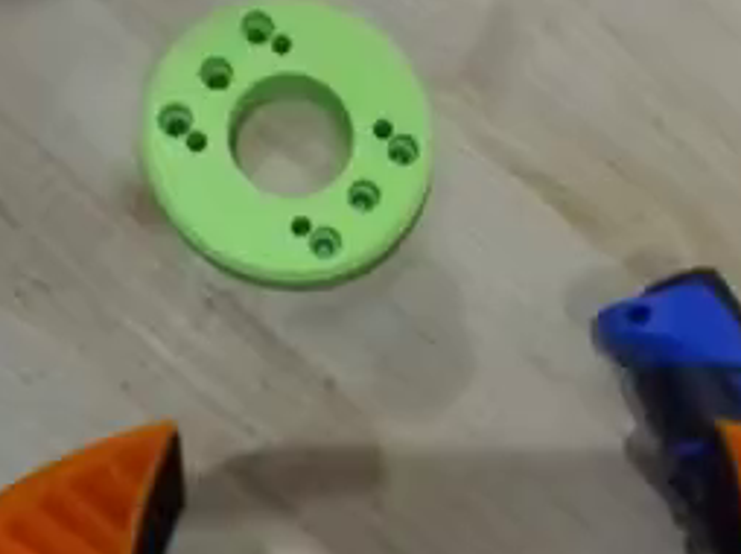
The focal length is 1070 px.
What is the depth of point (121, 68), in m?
0.338
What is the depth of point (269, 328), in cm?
34.2
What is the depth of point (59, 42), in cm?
33.5
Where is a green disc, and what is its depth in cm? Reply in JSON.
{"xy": [278, 48], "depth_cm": 33.0}
